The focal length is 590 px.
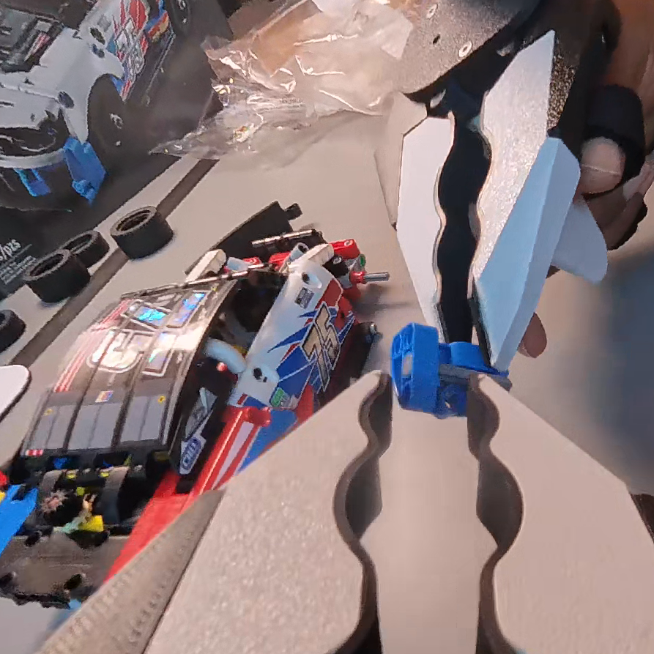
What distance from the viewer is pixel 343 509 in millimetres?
90

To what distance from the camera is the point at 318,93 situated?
0.53 m

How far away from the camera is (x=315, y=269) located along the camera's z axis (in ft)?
0.99

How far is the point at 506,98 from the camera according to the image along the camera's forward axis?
190mm

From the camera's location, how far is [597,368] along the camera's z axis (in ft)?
0.76

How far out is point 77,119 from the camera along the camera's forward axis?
626mm

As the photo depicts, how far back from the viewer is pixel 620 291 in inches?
10.35

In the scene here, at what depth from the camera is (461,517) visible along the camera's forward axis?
0.21m

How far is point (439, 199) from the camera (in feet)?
0.65
